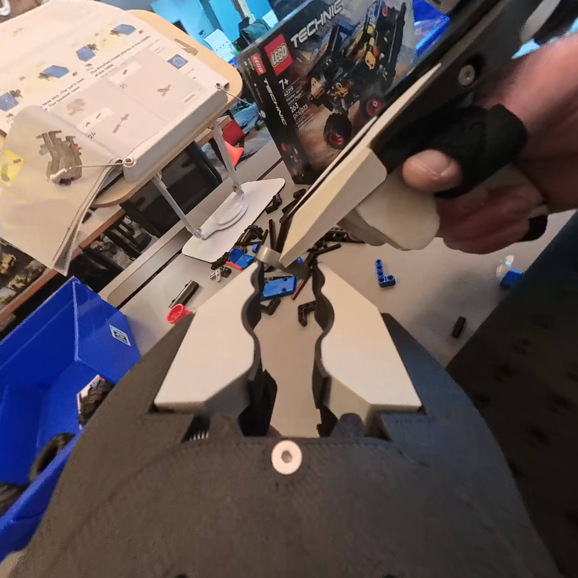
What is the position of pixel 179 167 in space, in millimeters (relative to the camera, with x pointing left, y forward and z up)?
(589, 1308, 654)

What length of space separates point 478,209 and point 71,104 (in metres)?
0.50

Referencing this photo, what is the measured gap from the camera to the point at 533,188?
130 millimetres

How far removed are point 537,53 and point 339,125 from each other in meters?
0.33

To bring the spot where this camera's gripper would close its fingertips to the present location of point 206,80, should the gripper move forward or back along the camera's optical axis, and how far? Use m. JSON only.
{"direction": "forward", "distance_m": 0.236}

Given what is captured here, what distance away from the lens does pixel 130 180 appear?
1.076 feet

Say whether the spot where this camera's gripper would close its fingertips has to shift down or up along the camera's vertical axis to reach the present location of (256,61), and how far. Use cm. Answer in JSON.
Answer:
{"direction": "up", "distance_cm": 26.7}

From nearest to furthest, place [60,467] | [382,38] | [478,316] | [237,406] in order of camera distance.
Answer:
[237,406], [478,316], [60,467], [382,38]

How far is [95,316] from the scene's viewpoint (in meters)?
0.35

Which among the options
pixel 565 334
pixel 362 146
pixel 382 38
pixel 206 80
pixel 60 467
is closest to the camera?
pixel 362 146

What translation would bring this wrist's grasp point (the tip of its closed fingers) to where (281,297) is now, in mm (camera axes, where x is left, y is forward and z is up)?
(9, 142, -26)

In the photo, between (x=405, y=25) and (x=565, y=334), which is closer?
(x=565, y=334)

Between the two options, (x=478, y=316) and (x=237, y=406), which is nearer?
(x=237, y=406)

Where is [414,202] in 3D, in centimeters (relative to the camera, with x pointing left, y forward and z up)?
(-6.0, 11.6, 4.1)

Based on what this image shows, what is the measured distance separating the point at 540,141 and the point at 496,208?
3.2 centimetres

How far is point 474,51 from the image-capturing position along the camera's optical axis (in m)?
0.08

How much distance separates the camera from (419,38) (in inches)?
18.31

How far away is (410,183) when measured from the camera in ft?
0.34

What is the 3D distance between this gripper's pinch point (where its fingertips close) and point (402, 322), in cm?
11.9

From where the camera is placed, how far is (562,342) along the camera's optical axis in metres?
0.14

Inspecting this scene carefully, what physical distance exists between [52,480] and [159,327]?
7.71 inches

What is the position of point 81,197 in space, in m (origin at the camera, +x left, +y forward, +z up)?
(0.265, 0.309, 0.116)

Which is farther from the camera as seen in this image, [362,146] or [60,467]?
[60,467]

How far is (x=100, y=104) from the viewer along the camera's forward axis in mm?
340

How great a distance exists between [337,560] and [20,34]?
2.242ft

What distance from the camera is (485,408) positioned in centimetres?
13.5

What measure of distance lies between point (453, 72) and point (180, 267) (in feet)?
1.56
